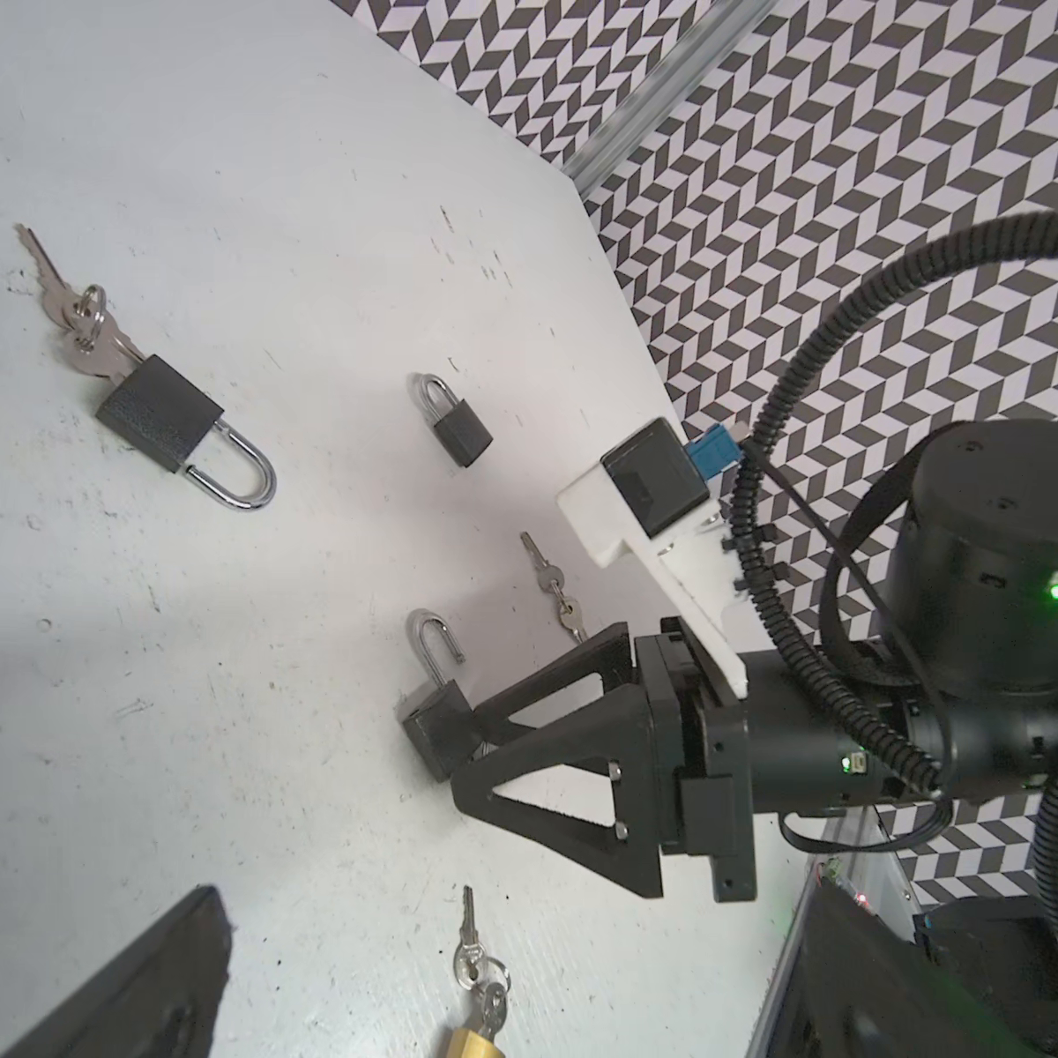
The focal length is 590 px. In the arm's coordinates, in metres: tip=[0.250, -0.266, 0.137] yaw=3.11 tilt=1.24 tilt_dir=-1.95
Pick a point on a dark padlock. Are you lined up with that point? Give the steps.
Dark padlock: at (455, 424)
Spot straight below the gripper: (196, 976)
Error right in the image ≈ 0.064 m
Error up in the image ≈ 0.248 m
Image right, in the arm's axes = (cos(yaw), sin(yaw)) = (cos(3.11), sin(3.11)) = (-1.000, 0.032)
Image up, in the arm's axes = (-sin(yaw), cos(yaw)) = (-0.032, -1.000)
Move = error right * image right + error up * image up = 0.064 * (-1.000, 0.032) + 0.248 * (-0.032, -1.000) = (-0.072, -0.246) m
Target = tip + move = (0.250, -0.266) + (-0.072, -0.246) = (0.178, -0.512) m
Length of the move = sqrt((-0.072)^2 + (-0.246)^2) = 0.256 m
Lined up (within 0.02 m)? 0.256 >= 0.02, so no
